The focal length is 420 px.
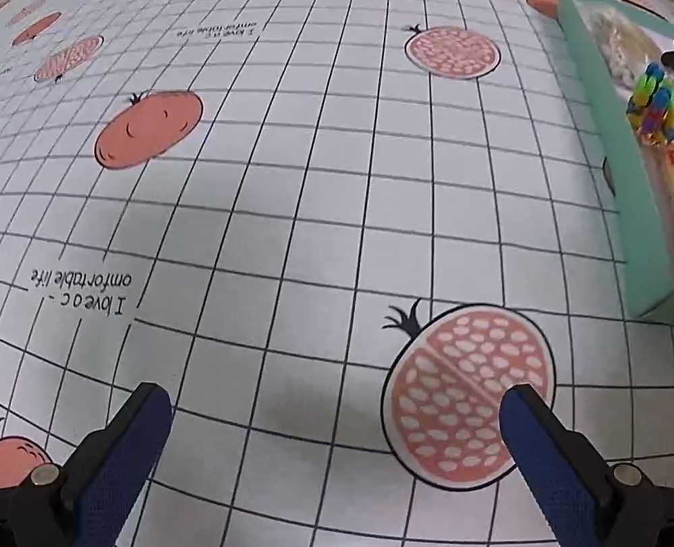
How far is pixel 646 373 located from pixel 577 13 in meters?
0.247

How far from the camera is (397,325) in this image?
0.148 metres

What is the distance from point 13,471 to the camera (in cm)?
12.0

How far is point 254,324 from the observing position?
15.1 centimetres

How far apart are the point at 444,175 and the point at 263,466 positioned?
5.60 inches

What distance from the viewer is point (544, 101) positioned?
0.208 m

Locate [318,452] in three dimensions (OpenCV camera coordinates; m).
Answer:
(-0.006, 0.059, 0.128)

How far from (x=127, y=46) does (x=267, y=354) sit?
0.931 ft

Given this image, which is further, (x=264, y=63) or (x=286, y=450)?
(x=264, y=63)

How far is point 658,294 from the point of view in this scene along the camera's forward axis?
123 mm

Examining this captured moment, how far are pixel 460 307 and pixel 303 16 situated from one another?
0.241 meters

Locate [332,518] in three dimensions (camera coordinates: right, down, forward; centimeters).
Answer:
(-0.1, 7.9, 11.7)

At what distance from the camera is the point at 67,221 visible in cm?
18.1

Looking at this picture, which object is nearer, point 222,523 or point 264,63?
point 222,523

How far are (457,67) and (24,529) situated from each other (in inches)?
10.88

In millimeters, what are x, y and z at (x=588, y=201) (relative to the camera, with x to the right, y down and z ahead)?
(122, -35, 172)

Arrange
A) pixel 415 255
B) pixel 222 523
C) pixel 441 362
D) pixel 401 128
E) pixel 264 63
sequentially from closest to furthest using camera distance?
pixel 222 523
pixel 441 362
pixel 415 255
pixel 401 128
pixel 264 63

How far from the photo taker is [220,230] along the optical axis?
0.172m

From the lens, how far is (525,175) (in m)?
0.181

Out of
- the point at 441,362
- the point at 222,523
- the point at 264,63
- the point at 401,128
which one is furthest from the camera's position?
the point at 264,63

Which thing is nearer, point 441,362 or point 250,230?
point 441,362

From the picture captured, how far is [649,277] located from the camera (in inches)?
5.16

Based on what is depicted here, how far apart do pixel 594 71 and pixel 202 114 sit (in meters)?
0.237
